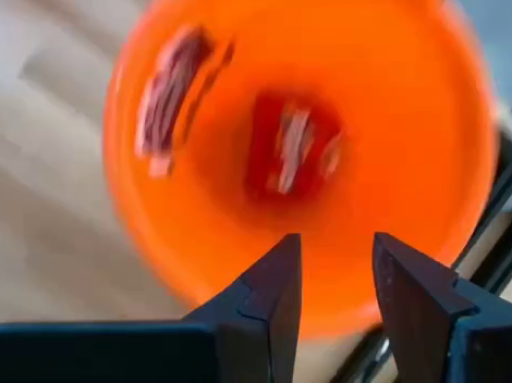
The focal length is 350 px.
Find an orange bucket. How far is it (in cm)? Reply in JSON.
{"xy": [422, 122], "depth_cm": 19.4}
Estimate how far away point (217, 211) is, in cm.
23.3
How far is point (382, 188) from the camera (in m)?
0.230
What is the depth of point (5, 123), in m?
0.235
